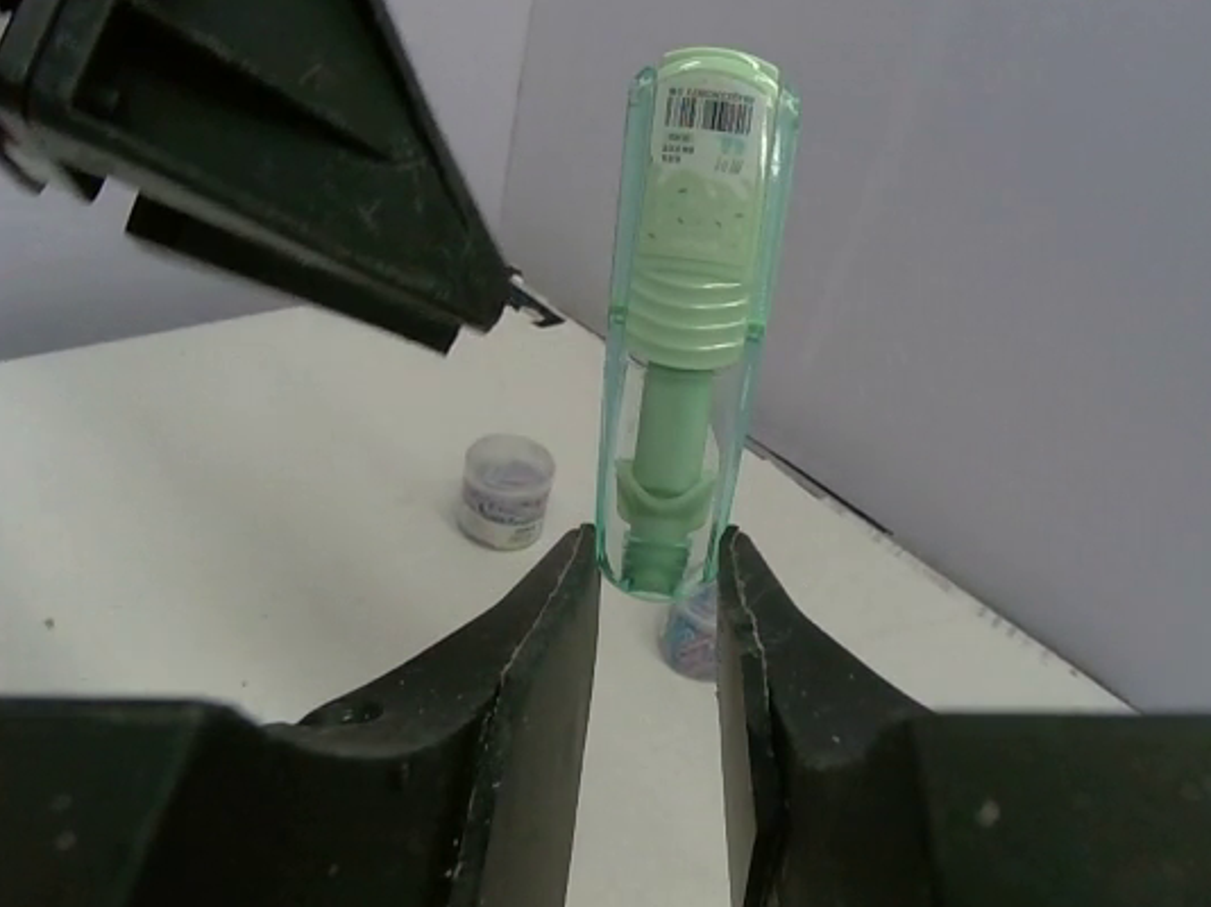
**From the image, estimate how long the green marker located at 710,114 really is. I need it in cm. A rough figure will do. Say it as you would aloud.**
Nine centimetres.

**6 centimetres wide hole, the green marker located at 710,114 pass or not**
Yes.

